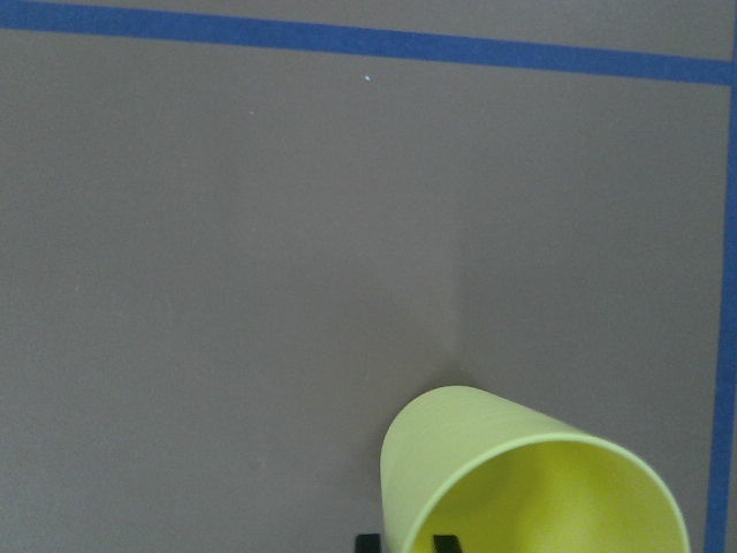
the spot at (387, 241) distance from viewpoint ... 20.4 centimetres
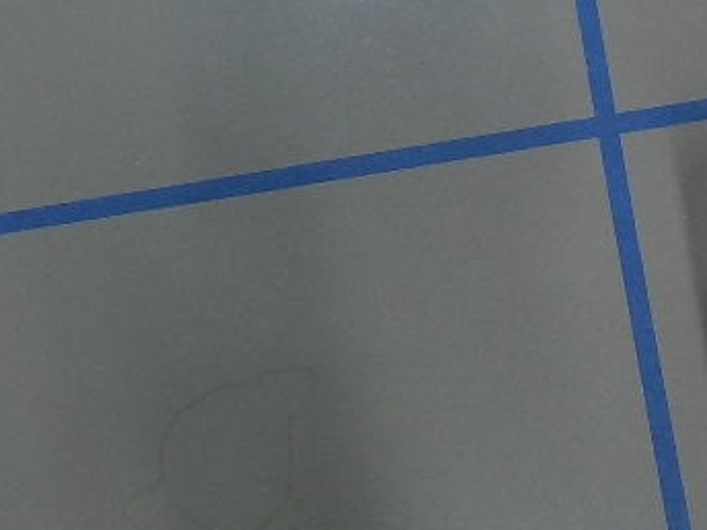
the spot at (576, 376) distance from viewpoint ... 43.2 centimetres
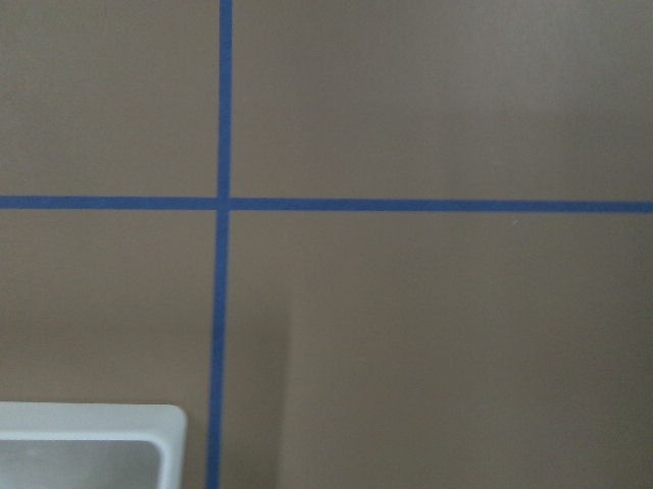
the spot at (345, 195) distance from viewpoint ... 38.5 centimetres
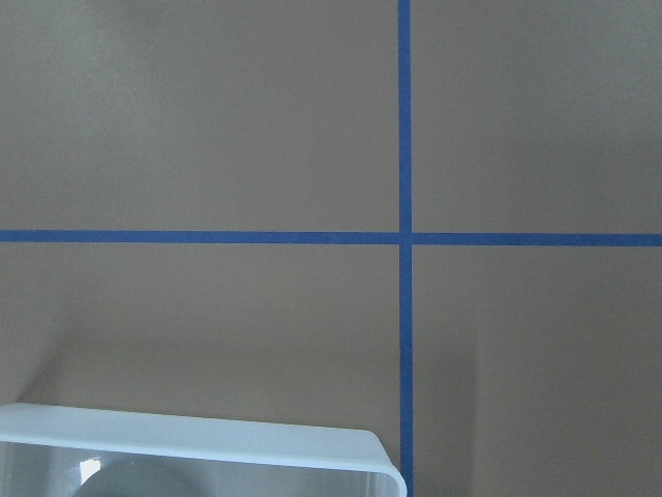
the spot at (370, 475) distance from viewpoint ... 37.4 centimetres
